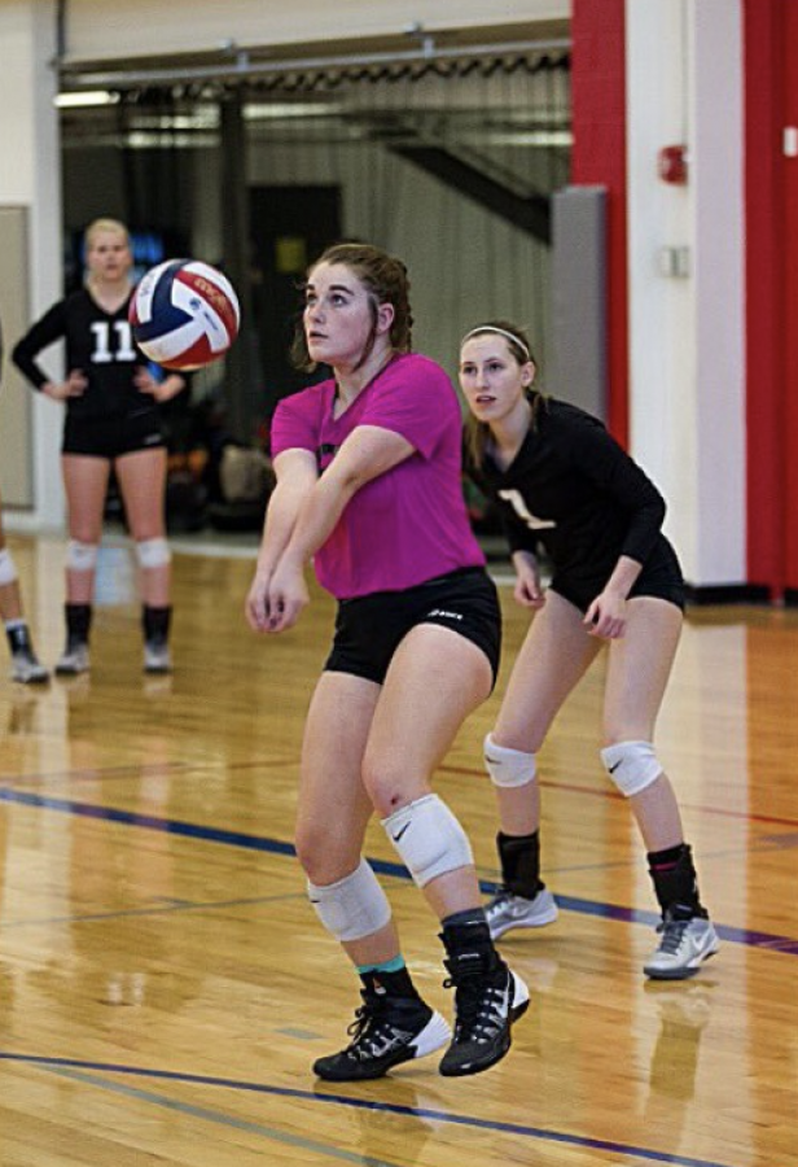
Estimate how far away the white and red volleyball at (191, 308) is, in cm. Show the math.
Edges: (182, 259), (182, 372)
Actual size: about 28.0 cm
Size in the image = 372 - 259 = 113 px
Focal length: about 4900 px
Depth = focal length * actual size / size in the image = 4900 * 28.0 / 113 = 1214.2 cm
